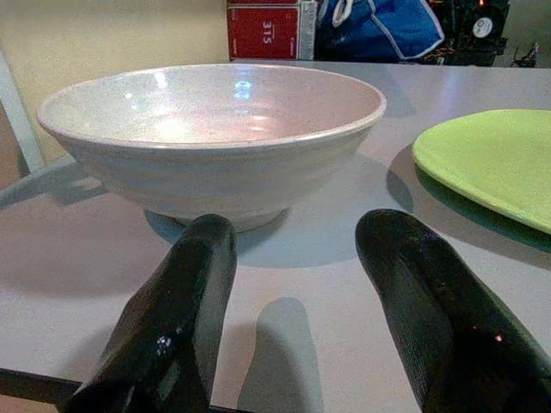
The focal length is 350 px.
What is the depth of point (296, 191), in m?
0.140
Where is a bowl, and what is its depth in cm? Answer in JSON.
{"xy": [216, 129], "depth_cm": 23.6}
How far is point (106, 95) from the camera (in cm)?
20.1
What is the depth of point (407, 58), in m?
0.798
